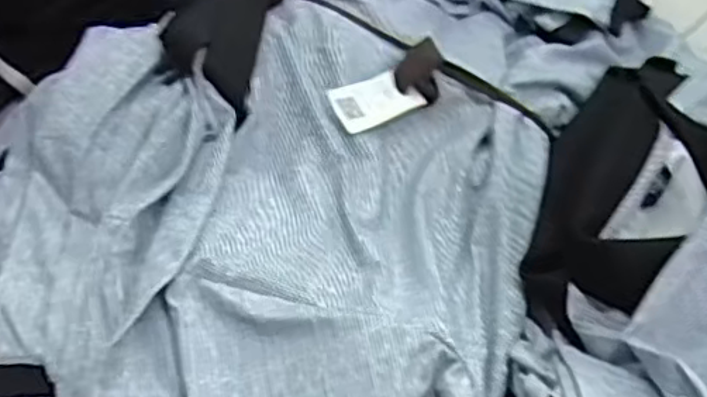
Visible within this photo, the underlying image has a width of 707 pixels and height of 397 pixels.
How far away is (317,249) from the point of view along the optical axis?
0.579 meters

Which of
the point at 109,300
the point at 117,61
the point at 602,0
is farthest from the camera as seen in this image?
the point at 602,0

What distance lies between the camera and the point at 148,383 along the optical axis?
535 mm

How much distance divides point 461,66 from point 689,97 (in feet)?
0.626

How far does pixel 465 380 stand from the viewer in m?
0.495

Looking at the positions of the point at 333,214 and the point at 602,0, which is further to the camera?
the point at 602,0

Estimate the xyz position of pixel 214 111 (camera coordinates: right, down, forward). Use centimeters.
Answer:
(-10.9, -6.8, 64.1)

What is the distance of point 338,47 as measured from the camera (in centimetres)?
68.5

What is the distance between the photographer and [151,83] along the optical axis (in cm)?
67.3

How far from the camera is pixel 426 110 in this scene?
68.7cm

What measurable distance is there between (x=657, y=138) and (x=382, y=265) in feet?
0.735

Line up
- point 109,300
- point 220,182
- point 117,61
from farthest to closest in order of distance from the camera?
1. point 117,61
2. point 220,182
3. point 109,300

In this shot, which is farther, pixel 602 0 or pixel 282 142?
pixel 602 0

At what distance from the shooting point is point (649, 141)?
591 mm

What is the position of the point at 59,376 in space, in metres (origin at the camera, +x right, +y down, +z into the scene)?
(-0.195, 0.118, 0.547)

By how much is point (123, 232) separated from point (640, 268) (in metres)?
0.357

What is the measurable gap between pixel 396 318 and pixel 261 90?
22.9 cm

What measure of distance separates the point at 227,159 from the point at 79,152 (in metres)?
0.119

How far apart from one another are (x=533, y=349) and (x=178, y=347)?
0.785 ft

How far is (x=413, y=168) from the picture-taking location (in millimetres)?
645

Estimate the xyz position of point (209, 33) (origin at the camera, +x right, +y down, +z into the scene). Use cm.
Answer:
(-11.6, -13.4, 65.8)

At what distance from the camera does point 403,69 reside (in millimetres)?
680
